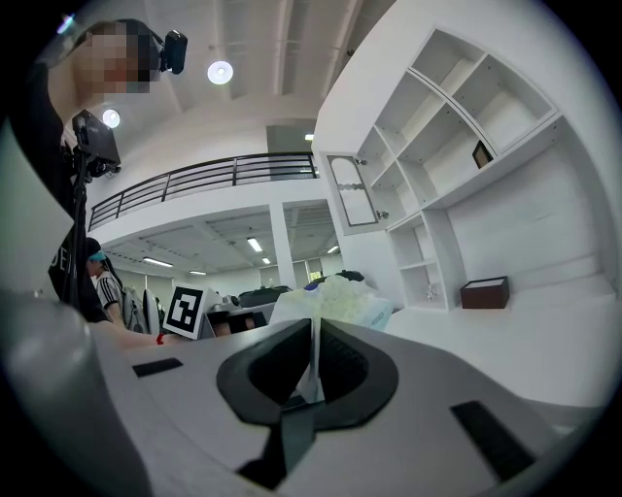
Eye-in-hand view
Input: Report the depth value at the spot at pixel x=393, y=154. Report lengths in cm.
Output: 68.5 centimeters
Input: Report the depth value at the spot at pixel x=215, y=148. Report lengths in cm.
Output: 252.7 centimeters
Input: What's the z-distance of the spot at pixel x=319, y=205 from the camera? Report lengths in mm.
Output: 2576 millimeters
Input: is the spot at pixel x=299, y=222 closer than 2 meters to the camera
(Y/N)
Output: N
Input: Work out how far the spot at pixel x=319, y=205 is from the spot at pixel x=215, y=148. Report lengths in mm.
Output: 2706 millimeters
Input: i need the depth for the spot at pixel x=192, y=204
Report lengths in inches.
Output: 78.0 inches
